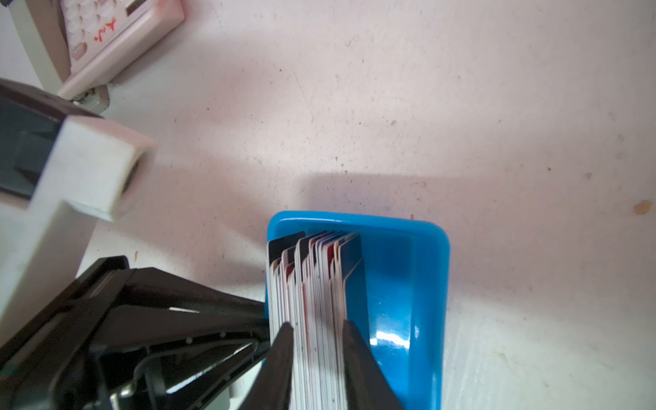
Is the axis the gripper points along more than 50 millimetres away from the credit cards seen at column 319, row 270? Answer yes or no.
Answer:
no
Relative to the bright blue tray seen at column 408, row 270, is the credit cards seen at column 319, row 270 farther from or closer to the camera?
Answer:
closer
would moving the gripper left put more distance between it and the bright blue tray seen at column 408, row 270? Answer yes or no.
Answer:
yes
